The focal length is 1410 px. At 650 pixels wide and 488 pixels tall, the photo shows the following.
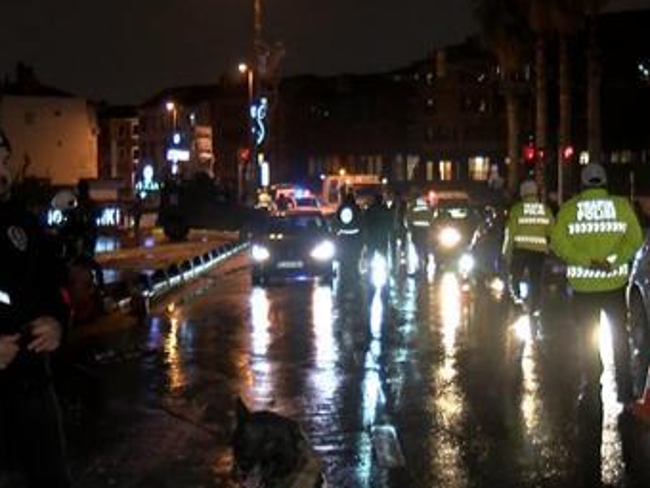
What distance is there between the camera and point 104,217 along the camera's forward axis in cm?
5001

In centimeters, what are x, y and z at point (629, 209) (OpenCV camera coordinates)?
(234, -26, 1071)

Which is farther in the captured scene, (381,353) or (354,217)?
(354,217)

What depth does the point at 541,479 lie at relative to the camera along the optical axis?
8.65 m

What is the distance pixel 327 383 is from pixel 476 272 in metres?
14.7

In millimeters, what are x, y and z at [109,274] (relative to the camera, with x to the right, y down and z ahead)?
(-3984, 570, 26348)

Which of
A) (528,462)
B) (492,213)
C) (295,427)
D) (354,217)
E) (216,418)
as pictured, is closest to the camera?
(295,427)

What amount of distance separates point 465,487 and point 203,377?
5744 millimetres

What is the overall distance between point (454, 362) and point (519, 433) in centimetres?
431

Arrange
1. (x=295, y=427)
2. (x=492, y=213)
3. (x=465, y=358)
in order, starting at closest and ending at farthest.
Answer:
(x=295, y=427), (x=465, y=358), (x=492, y=213)

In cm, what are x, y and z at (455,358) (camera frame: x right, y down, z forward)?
(140, 122, 1494)

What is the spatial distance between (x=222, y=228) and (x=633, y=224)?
43.6 meters

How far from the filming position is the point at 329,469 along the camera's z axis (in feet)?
30.1

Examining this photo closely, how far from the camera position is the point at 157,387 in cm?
1328

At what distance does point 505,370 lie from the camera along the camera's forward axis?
1394 centimetres

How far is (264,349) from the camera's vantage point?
1628 centimetres

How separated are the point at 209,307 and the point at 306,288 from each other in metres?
4.68

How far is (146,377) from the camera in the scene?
13997 millimetres

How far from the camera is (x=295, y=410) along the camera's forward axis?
11.7 metres

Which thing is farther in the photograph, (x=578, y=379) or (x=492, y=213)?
(x=492, y=213)

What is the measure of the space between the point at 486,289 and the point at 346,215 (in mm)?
5018

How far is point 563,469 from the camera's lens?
893 centimetres

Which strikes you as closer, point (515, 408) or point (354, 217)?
point (515, 408)
